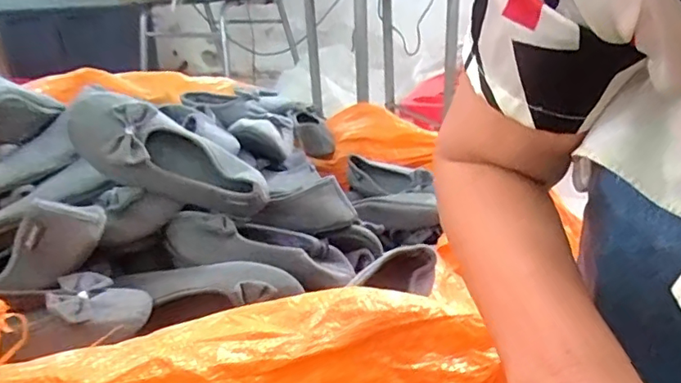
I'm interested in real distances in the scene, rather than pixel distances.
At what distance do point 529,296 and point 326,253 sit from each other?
42.2cm

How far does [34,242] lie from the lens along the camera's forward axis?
558mm

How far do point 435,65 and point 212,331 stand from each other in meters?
1.69

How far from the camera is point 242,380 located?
323 mm

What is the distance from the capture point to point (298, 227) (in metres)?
0.74

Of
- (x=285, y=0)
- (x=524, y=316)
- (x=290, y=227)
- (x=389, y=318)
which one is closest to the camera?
(x=524, y=316)

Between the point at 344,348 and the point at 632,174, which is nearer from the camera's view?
the point at 632,174

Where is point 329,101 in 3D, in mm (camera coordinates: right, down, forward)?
(-44, -359, 2186)

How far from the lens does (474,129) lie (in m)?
0.37

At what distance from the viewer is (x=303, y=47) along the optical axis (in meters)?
2.28

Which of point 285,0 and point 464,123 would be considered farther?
point 285,0

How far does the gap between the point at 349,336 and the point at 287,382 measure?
0.06m

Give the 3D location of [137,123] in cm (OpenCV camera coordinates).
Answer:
(-23.0, -7.7, 61.8)

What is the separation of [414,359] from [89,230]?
36.9 cm

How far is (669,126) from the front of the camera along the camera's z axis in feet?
0.97

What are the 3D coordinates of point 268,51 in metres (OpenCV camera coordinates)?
(-0.340, -0.667, 2.589)

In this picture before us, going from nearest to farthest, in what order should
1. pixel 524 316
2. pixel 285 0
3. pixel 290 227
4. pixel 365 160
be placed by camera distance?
1. pixel 524 316
2. pixel 290 227
3. pixel 365 160
4. pixel 285 0

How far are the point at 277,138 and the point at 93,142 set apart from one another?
0.999ft

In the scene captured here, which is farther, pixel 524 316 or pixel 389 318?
pixel 389 318

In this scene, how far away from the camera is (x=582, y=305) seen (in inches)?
11.12

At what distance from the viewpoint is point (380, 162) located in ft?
3.56

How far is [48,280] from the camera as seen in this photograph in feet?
1.90

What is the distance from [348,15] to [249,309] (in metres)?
2.24
